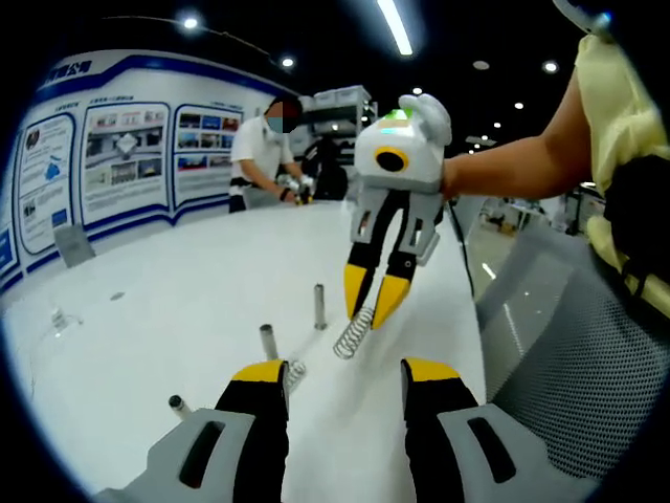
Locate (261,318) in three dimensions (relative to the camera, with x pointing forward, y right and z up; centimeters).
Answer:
(28.1, -10.9, -8.3)

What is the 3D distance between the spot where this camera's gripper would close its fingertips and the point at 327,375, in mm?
101

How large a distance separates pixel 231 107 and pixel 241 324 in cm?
276.2

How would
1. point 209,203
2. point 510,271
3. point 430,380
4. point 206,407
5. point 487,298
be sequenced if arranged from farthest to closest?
point 209,203 → point 487,298 → point 510,271 → point 206,407 → point 430,380

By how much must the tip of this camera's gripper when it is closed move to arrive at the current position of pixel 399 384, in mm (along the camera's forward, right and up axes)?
(68, 53, -64)

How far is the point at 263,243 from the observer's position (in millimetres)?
605

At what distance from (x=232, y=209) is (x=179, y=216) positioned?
0.940 m

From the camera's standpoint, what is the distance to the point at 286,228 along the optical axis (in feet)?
2.561

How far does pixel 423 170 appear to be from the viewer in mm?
159

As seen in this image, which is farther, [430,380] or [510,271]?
[510,271]

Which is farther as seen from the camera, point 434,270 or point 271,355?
point 434,270

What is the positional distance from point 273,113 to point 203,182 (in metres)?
1.327

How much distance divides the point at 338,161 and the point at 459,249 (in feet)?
6.881

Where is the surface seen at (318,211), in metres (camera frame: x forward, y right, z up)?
(1.181, -0.119, 0.248)

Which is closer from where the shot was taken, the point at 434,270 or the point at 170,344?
the point at 170,344

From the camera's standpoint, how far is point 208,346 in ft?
0.710

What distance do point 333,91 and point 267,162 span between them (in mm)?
1427

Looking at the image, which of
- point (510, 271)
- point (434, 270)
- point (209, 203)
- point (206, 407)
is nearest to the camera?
point (206, 407)

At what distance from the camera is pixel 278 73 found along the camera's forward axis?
7.791 feet

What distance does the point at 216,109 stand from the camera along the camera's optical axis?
1.772 meters

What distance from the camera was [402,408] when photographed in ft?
0.514

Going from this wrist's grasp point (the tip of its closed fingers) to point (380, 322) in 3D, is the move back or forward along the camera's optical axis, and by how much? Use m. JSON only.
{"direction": "forward", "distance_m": 0.060}

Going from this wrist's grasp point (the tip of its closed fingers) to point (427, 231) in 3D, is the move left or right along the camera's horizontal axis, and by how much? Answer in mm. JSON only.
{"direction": "right", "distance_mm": 70}

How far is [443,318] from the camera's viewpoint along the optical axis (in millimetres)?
285

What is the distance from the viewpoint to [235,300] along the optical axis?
0.319 m

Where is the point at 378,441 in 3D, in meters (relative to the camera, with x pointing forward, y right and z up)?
(0.126, 0.029, -0.143)

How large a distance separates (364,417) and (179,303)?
0.326m
